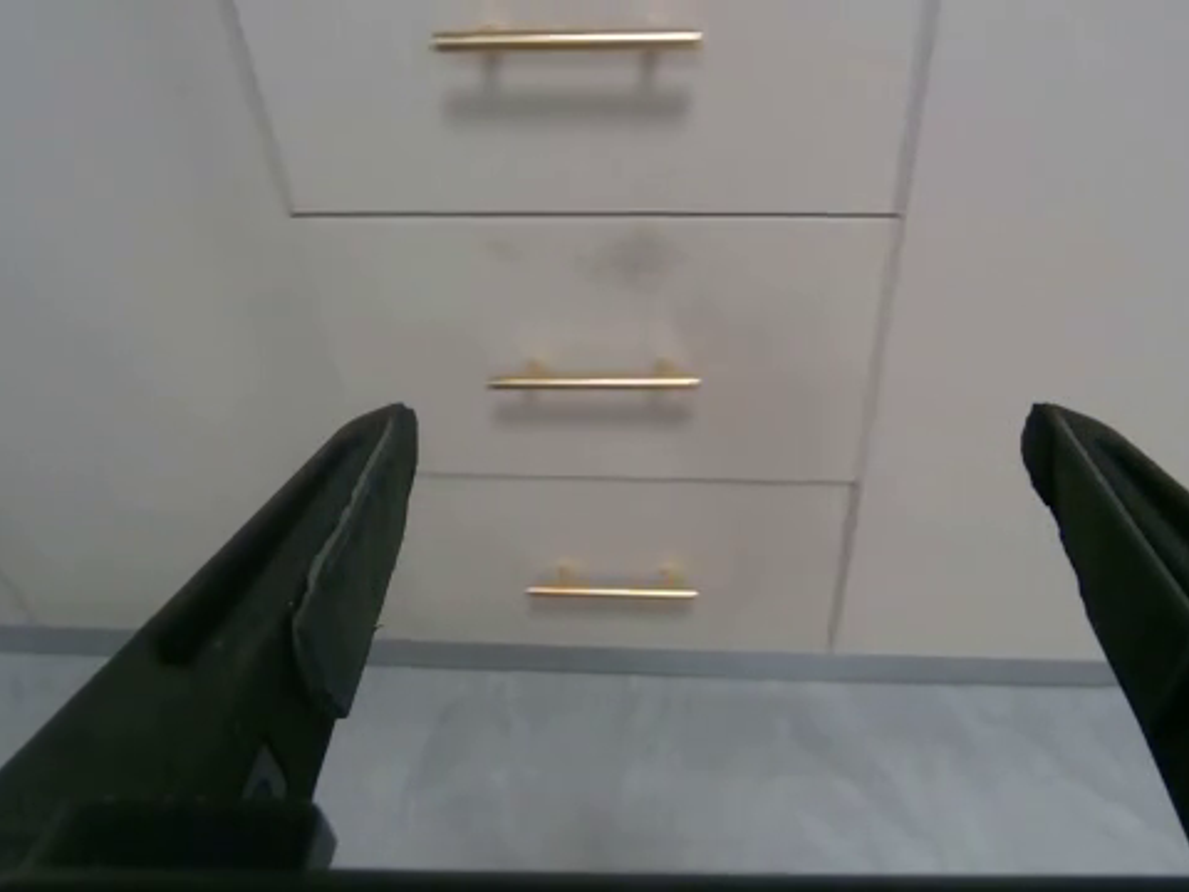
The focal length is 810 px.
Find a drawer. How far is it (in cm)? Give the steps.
Pixel: (749, 125)
Endpoints: (266, 106), (907, 106)
Size in pixels = 907 - 266 = 641 px
Actual size ≈ 39.6 cm
Distance = focal length × actual size / size in pixels = 810 × 39.6 / 641 = 50.0 cm
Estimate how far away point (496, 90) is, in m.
0.49
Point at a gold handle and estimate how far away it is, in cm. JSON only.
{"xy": [452, 40], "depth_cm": 46.3}
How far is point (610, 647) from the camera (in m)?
0.84
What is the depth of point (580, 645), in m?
0.84
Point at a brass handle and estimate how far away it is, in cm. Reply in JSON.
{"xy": [566, 585], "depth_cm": 76.9}
